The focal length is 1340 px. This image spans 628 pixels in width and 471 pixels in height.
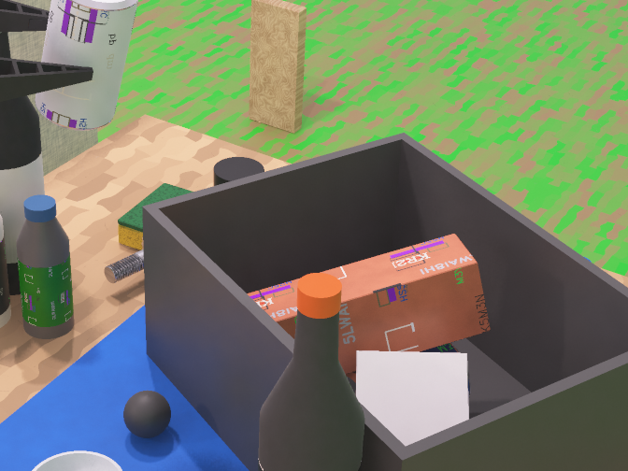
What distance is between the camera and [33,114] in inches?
52.10

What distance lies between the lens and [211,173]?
1632 millimetres

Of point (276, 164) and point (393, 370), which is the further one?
point (276, 164)

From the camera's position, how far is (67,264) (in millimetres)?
1311

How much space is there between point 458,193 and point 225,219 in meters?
0.228

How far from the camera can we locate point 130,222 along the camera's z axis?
146.9 centimetres

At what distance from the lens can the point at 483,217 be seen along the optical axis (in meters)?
1.282

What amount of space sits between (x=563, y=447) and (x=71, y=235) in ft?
2.170

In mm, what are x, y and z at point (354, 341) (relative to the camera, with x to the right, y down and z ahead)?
(36, 93, 1177)

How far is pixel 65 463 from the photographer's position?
3.807 ft

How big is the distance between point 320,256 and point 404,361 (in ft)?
0.832

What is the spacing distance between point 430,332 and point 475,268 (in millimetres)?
70

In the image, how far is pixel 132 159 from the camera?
165.2 centimetres

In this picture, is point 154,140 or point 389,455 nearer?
point 389,455

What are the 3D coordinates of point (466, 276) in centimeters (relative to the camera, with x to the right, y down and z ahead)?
(13.4, 3.6, 117.4)

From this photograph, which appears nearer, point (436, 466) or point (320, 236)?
point (436, 466)

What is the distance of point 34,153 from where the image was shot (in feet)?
4.374
